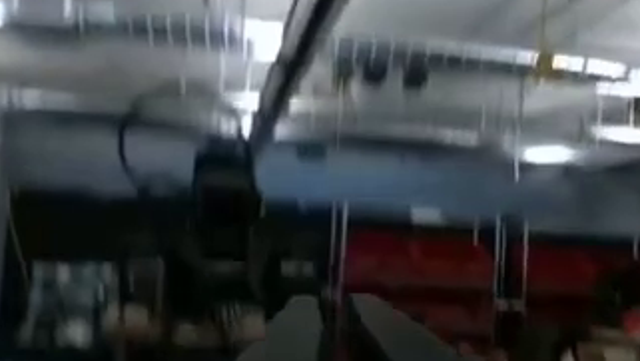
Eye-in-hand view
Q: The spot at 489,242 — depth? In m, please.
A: 3.929
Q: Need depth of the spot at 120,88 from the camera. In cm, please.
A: 383.6
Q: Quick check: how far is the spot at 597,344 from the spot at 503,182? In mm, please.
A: 1164
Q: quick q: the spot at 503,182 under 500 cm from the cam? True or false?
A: true
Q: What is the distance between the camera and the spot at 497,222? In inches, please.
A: 156.3
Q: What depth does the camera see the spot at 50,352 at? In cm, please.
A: 243.2
